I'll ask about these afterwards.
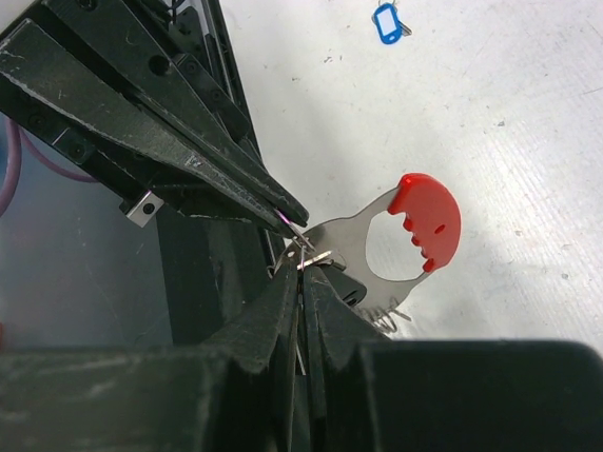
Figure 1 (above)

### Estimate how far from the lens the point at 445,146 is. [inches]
~14 inches

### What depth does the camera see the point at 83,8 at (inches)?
~6 inches

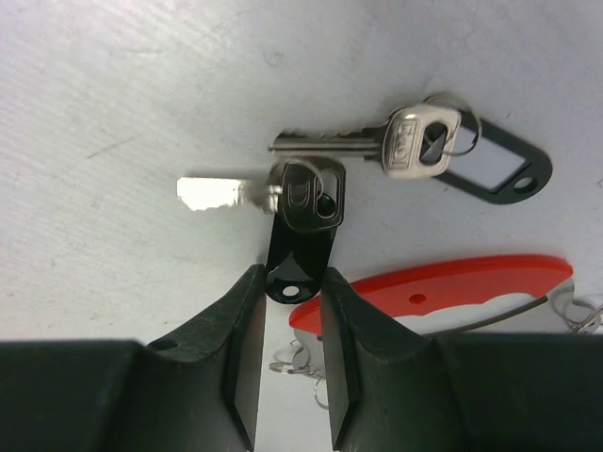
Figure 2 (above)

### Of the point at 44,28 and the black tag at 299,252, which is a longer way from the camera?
the black tag at 299,252

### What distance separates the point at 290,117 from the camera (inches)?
~4 inches

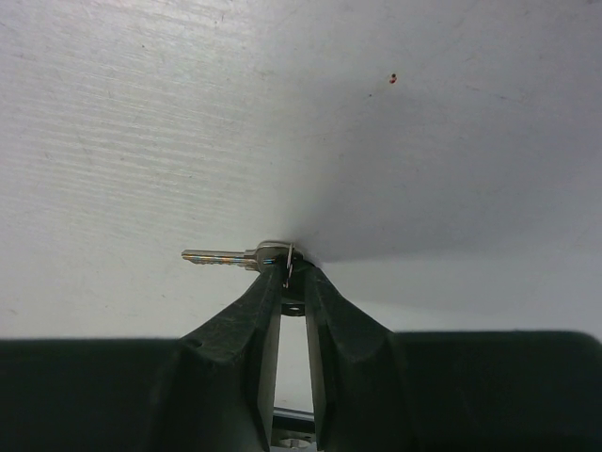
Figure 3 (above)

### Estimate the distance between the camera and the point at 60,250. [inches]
~7 inches

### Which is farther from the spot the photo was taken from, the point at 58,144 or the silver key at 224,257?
the silver key at 224,257

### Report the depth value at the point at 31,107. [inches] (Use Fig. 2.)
~4 inches

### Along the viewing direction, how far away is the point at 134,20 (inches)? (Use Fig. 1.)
~6 inches

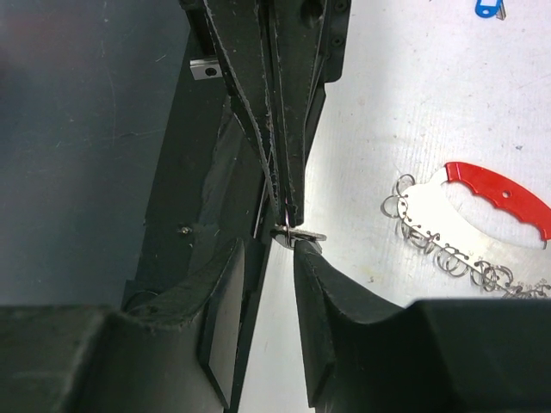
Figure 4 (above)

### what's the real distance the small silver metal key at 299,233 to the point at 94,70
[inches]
~18 inches

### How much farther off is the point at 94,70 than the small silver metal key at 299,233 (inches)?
~12 inches

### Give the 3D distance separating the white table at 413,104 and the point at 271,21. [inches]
~11 inches

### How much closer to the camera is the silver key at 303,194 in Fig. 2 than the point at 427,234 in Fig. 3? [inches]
1 inch

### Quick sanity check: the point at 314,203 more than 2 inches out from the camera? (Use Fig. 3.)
yep

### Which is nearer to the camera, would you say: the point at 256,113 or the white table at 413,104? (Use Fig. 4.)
the point at 256,113

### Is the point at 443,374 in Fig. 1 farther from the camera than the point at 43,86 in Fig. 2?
nope

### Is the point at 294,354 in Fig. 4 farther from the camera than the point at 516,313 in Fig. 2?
yep

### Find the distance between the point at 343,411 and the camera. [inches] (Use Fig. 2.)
~3 inches

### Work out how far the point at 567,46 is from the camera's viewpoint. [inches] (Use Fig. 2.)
~3 inches

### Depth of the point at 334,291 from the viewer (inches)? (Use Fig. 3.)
~4 inches

